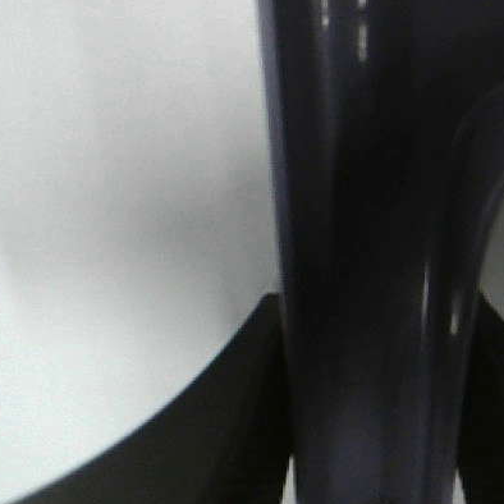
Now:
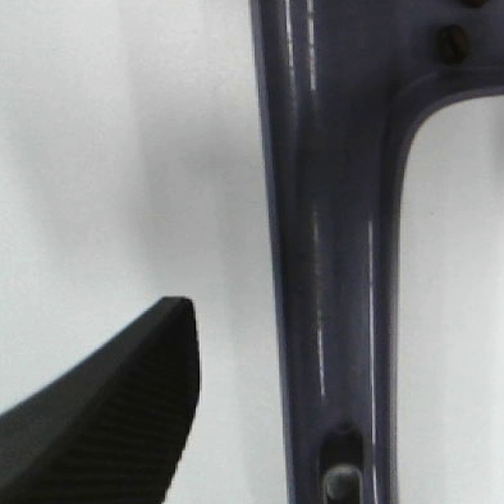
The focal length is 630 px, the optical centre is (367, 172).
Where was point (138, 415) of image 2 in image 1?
on the gripper
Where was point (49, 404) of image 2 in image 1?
on the gripper
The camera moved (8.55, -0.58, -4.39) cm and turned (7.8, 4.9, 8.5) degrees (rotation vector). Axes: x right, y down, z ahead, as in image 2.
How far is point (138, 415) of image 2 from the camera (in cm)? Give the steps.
Same point in image 1: it moves with the camera, so can't triangulate
Depth: about 9.2 cm
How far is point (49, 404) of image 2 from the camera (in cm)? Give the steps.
Same point in image 1: it moves with the camera, so can't triangulate
Depth: about 8.0 cm
